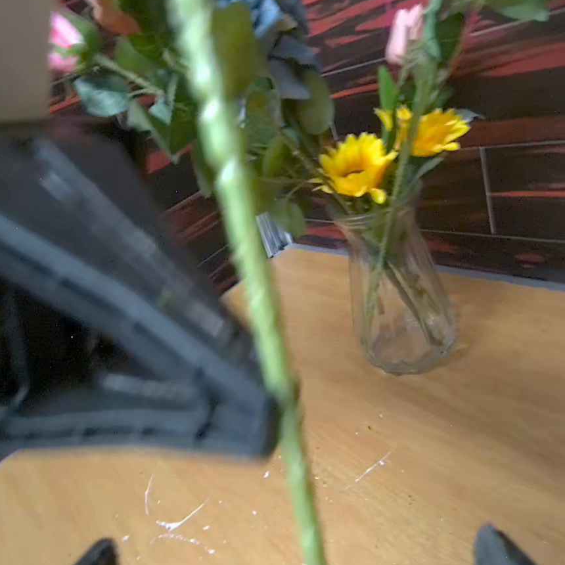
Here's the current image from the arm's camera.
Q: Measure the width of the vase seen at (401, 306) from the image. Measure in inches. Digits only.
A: 3.5
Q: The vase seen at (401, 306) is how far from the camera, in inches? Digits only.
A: 17.5
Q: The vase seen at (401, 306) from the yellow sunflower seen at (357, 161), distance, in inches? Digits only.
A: 5.5
